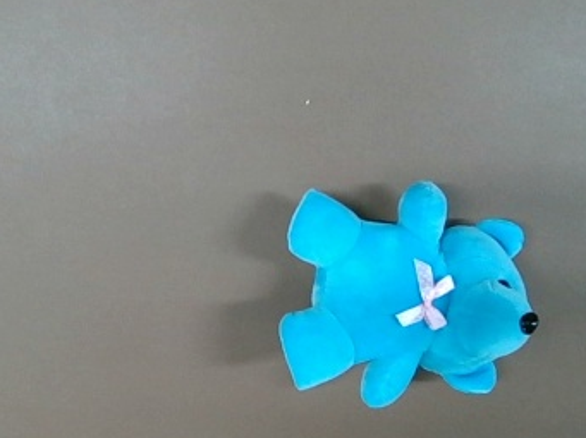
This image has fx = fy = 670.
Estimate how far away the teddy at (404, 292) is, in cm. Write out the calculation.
Real span ≈ 15.8 cm
Endpoints: (311, 300), (523, 284)
Span in the image = sqrt((523 - 311)^2 + (300 - 284)^2) = 213 px
Depth = focal length * real span / span in the image = 670 * 15.8 / 213 = 49.7 cm
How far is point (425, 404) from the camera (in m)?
0.559
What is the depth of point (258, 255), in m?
0.548
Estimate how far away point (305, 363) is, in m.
0.506
